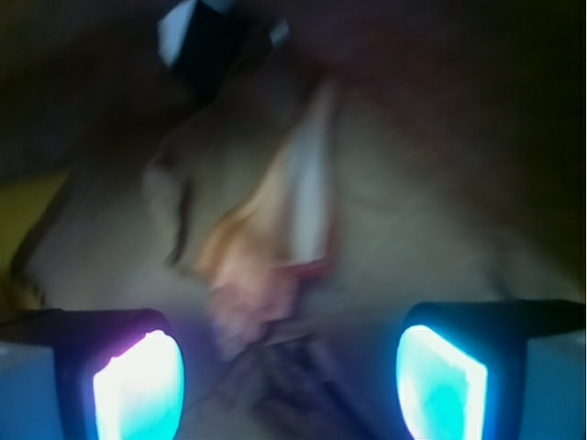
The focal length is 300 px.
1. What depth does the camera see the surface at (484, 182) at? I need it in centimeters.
Approximately 9.5 cm.
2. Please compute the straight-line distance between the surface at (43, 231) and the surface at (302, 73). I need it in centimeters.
Approximately 9.2 cm.
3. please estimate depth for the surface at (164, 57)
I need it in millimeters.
Approximately 92 mm.
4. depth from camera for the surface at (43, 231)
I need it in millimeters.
Approximately 87 mm.
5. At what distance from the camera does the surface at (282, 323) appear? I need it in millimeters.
Approximately 88 mm.
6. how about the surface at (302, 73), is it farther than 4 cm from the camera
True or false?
True.
